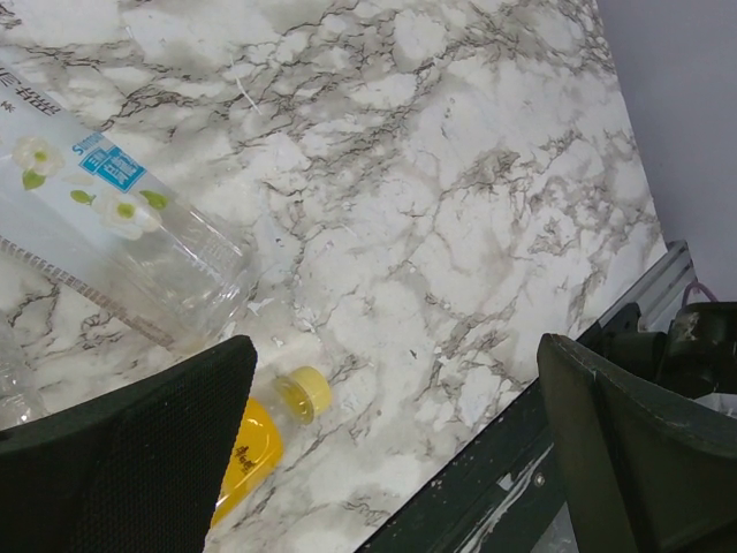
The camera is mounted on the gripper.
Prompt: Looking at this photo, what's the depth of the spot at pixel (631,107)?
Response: 70.0 cm.

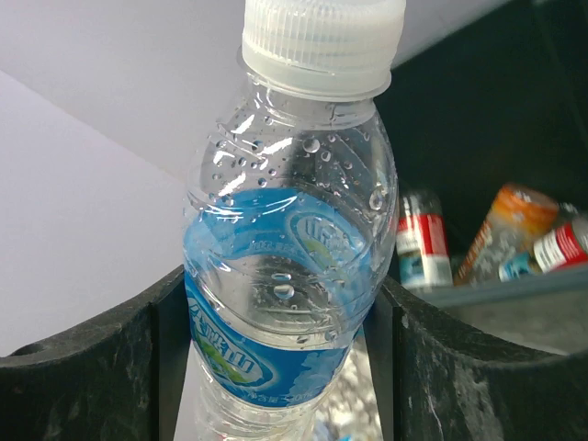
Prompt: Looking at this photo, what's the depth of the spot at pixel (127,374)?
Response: 8.5 cm.

